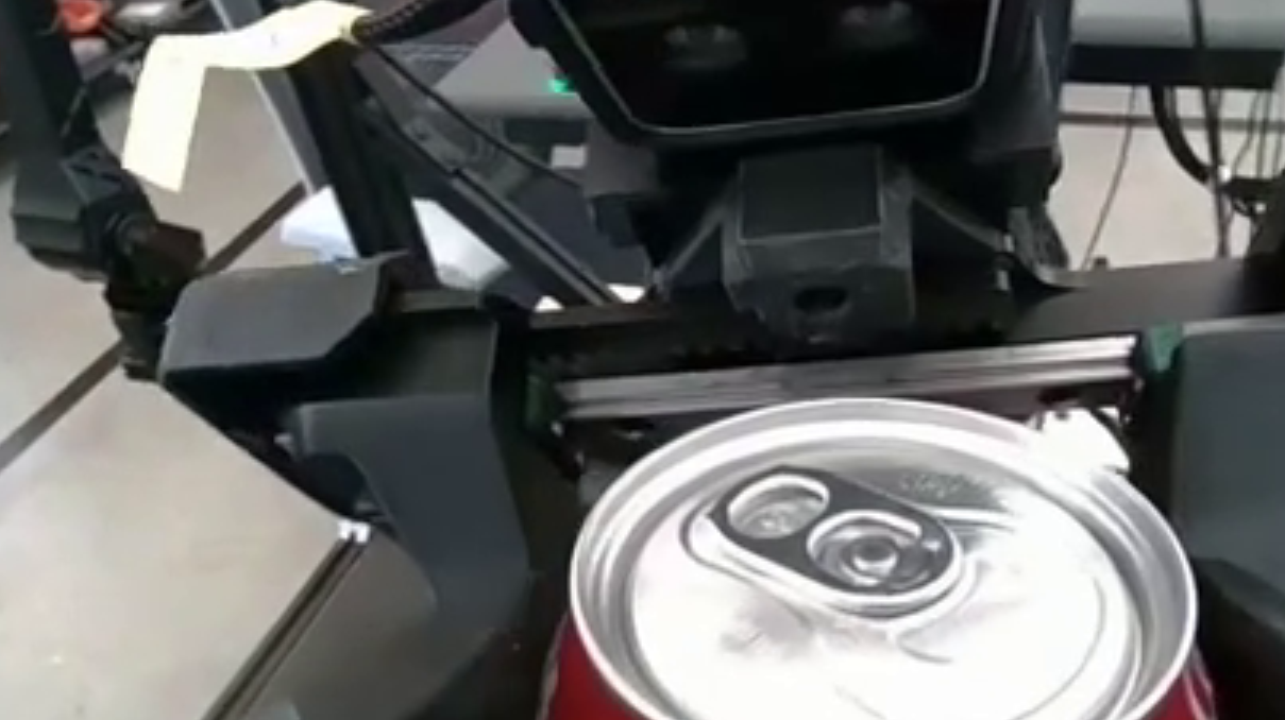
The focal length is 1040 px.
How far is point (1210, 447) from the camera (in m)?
0.124
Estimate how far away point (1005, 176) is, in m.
0.126
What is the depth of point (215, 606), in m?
1.703
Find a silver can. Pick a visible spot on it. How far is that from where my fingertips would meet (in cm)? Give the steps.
Where the fingertips would meet: at (847, 623), depth: about 10.9 cm
Silver can: at (884, 590), depth: about 8.9 cm
Ahead = object depth - fingertip depth = 8.9 - 10.9 = -2.0 cm
Right of the fingertips: about 0.1 cm
Down from the fingertips: about -0.6 cm
Straight-line distance = sqrt(ahead^2 + right^2 + down^2) = sqrt((-2.0)^2 + 0.1^2 + (-0.6)^2) = 2.1 cm
